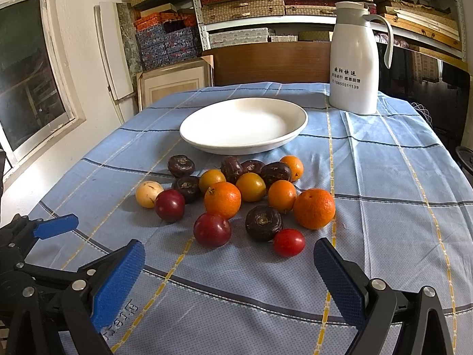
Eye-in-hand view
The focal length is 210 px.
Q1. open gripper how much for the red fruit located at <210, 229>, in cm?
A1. 3.9 cm

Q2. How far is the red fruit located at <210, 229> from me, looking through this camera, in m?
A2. 0.207 m

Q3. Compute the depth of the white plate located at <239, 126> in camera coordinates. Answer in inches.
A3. 17.5 in

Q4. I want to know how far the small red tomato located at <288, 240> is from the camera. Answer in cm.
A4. 19.1 cm

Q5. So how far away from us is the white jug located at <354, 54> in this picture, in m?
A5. 0.372 m

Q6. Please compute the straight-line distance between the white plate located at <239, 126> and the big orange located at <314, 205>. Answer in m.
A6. 0.289 m

